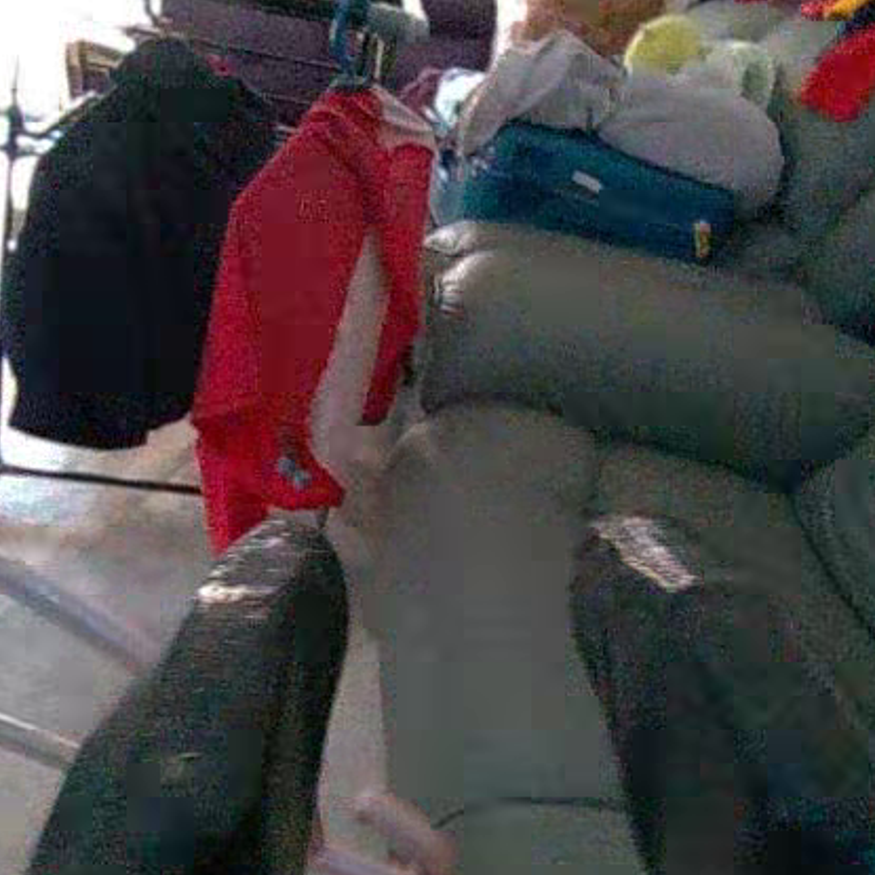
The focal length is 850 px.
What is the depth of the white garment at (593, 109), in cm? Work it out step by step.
Real span ≈ 41.8 cm
Edge pixels: (484, 86), (781, 149)
Span in the image = √((781 - 484)² + (149 - 86)²) = 304 px
Distance = focal length · real span / span in the image = 850 · 41.8 / 304 = 116.9 cm
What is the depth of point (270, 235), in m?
0.81
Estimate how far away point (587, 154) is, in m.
1.12
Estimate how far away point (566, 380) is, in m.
0.95
